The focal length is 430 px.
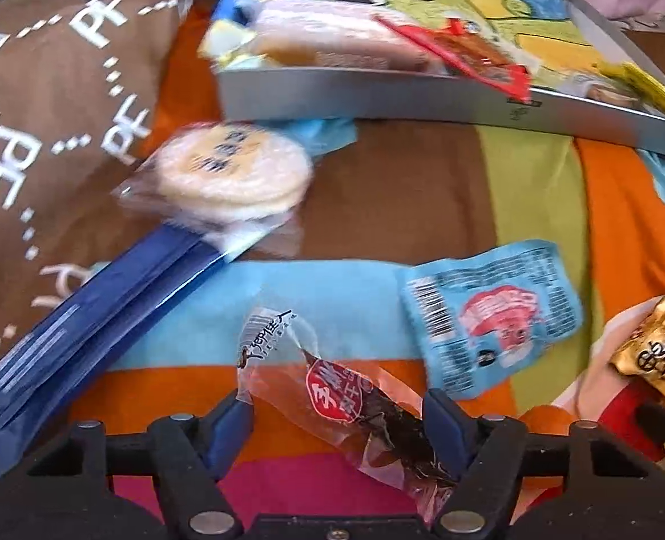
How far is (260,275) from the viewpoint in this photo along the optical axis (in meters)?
0.180

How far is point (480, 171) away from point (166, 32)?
0.196 meters

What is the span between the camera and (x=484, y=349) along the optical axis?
0.183m

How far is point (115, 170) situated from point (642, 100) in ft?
1.087

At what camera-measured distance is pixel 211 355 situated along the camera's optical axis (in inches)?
6.48

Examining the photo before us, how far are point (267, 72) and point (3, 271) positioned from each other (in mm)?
154

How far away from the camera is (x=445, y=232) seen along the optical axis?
8.03 inches

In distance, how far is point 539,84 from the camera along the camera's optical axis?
25.7cm

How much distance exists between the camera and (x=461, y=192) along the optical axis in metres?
0.213

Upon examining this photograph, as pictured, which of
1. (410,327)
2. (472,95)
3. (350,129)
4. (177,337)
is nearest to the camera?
(177,337)

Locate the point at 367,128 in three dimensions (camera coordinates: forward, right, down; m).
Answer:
(0.229, 0.019, -0.079)

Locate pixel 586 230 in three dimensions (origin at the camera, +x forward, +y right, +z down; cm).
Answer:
(21.5, 14.6, -2.5)

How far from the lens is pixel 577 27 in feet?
1.157

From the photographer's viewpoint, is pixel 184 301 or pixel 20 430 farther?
pixel 184 301

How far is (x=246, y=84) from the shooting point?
19.9cm

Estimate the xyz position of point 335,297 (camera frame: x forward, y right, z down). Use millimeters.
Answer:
(183, 1, 12)

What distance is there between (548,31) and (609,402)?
13.77 inches

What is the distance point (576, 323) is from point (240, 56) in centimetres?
21.5

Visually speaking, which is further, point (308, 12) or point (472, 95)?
point (308, 12)

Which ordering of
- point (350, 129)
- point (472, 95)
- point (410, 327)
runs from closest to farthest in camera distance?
point (410, 327) < point (472, 95) < point (350, 129)

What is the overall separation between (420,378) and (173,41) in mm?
235

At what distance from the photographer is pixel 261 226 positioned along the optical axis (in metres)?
0.184

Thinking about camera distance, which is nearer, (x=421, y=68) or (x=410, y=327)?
(x=410, y=327)
